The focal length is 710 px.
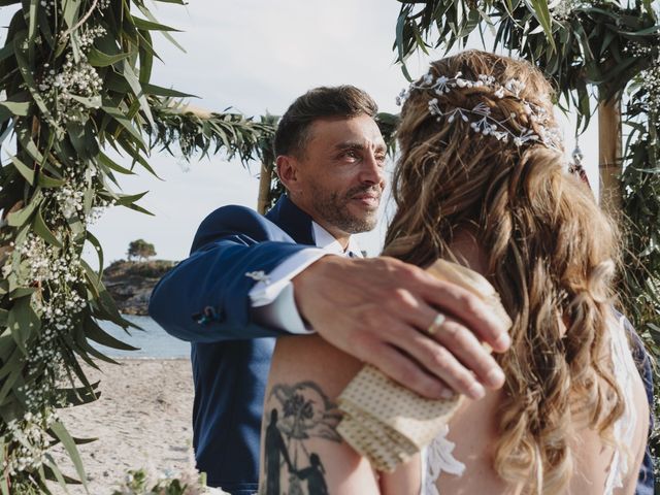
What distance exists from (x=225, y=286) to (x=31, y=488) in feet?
6.37

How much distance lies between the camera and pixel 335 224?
2486 mm

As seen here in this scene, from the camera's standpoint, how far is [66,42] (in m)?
2.23

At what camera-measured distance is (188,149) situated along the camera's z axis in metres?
6.40

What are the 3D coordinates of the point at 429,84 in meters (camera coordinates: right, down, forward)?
(0.16, -0.27, 1.16)

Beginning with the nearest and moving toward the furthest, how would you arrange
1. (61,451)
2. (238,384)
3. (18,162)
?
(238,384)
(18,162)
(61,451)

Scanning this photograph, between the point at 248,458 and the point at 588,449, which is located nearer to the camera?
the point at 588,449

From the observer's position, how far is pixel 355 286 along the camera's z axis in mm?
819

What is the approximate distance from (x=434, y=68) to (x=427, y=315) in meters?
0.56

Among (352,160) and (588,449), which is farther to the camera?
(352,160)

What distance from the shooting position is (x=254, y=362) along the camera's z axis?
1.80m

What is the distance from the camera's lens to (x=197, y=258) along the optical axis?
1144mm

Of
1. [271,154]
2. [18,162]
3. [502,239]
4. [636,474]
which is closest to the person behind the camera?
[502,239]

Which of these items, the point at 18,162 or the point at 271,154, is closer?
the point at 18,162

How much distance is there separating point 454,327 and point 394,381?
0.30ft

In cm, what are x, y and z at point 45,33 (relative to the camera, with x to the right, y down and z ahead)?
(-88, -66, 220)

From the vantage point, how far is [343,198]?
8.34 ft

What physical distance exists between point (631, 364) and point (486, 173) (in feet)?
1.41

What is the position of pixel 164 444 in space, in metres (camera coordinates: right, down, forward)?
(-1.44, 1.72, 6.16)

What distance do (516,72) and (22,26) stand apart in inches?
67.1

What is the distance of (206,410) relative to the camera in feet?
6.11

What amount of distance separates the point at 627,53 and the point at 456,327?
360 centimetres

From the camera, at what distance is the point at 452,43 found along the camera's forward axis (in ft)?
10.2
